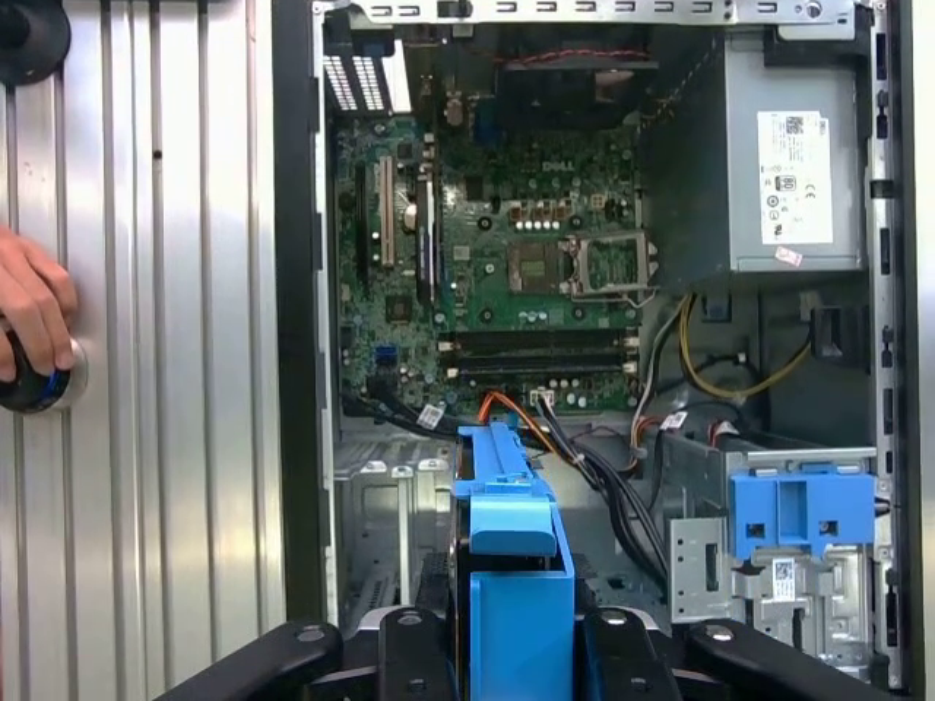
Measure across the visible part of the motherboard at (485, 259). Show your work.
Real size ≈ 24.8 cm
Edge pixels: (337, 264), (650, 255)
Size in the image = √((650 − 337)² + (264 − 255)²) = 313 px
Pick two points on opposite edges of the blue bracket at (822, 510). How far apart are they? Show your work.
Real size ≈ 8.2 cm
Edge pixels: (732, 512), (874, 510)
Size in the image = √((874 − 732)² + (512 − 510)²) = 142 px
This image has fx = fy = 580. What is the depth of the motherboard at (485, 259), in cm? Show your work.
Distance = focal length × real size ÷ size in the image = 580 × 24.8 ÷ 313 = 46.0 cm
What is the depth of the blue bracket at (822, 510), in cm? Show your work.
Distance = focal length × real size ÷ size in the image = 580 × 8.2 ÷ 142 = 33.5 cm
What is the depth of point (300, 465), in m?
0.312
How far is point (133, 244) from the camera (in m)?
0.483
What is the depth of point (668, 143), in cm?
42.5
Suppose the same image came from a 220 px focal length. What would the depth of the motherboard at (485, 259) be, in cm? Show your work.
Distance = focal length × real size ÷ size in the image = 220 × 24.8 ÷ 313 = 17.4 cm
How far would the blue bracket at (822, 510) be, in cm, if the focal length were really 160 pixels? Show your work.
Distance = focal length × real size ÷ size in the image = 160 × 8.2 ÷ 142 = 9.2 cm
